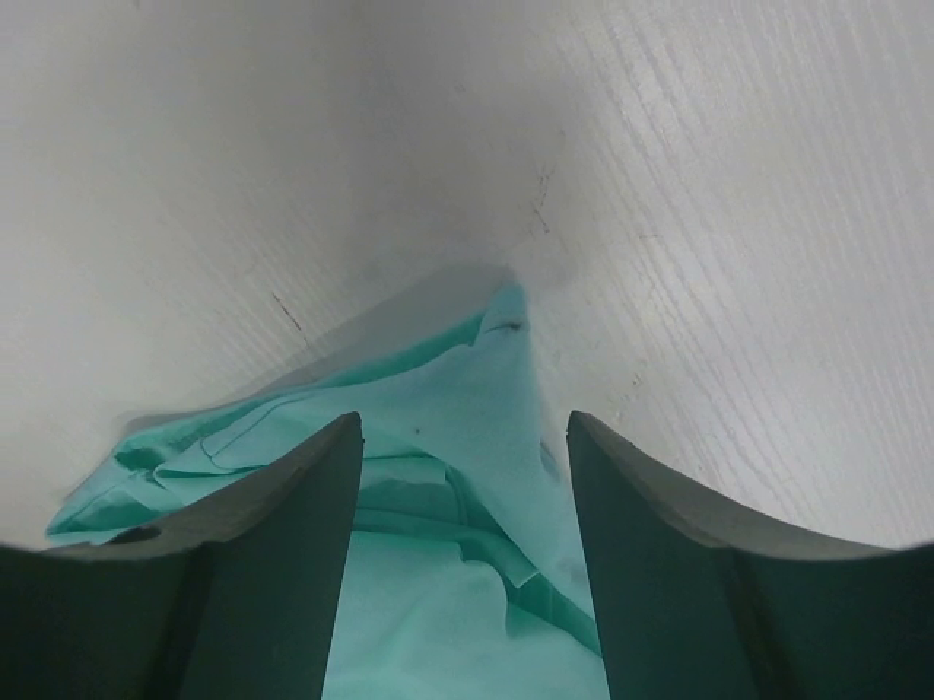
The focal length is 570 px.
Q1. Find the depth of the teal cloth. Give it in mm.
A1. Approximately 195 mm.

